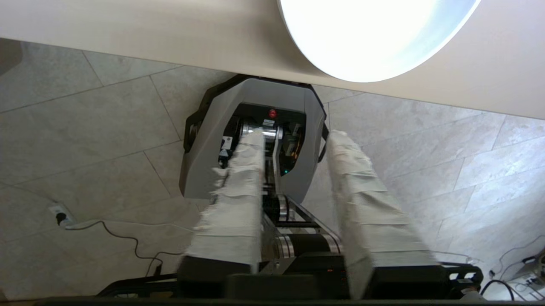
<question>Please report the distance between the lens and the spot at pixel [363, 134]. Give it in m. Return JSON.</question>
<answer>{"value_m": 1.47}</answer>
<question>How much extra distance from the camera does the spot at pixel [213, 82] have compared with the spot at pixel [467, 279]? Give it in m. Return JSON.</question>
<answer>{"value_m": 0.52}</answer>
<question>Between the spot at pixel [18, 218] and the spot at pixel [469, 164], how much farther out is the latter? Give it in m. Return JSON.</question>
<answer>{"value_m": 0.46}</answer>
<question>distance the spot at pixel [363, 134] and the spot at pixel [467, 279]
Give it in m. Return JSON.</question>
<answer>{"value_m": 0.93}</answer>
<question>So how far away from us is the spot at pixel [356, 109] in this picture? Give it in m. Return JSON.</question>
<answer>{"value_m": 1.37}</answer>
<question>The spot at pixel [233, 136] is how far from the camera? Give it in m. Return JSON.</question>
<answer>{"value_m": 1.08}</answer>
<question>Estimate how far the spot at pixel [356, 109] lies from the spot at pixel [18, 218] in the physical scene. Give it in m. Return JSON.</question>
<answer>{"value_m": 1.75}</answer>
